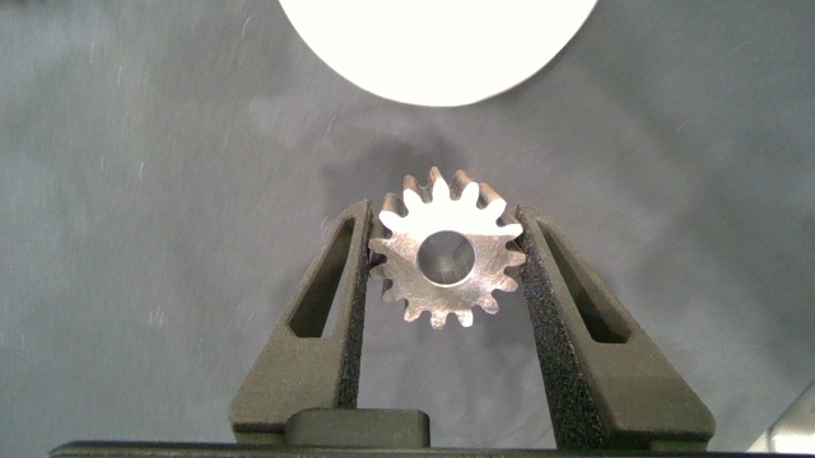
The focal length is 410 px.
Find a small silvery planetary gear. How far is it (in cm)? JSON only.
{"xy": [460, 274], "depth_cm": 11.0}
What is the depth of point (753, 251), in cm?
20.2
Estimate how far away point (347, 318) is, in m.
0.079
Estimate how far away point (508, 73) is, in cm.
17.1
